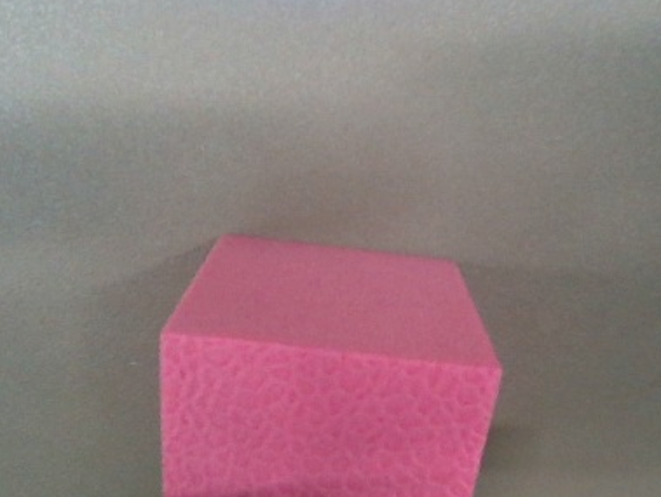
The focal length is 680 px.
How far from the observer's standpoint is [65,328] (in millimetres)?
182

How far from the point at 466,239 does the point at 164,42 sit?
0.276ft

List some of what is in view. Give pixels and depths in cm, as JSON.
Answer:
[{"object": "red block", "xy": [325, 421], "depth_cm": 12.3}]

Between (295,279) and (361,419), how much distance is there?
38 mm

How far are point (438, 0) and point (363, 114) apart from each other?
0.030 m

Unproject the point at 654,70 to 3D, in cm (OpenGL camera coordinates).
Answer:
(7.6, 4.2, -15.5)

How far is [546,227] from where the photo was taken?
16.8 centimetres

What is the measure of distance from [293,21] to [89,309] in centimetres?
8.9

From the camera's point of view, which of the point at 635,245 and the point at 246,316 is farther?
the point at 635,245

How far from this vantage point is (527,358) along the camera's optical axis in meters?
0.179

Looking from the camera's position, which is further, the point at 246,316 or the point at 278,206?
the point at 278,206

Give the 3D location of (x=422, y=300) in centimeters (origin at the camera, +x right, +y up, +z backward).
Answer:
(2.0, -1.1, -14.5)

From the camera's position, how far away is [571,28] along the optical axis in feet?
0.502

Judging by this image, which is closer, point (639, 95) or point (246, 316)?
point (246, 316)

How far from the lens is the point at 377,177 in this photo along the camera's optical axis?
0.164 m

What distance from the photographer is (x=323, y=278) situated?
15.1 centimetres

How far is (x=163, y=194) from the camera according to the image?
0.552 ft

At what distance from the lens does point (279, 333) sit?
122 millimetres
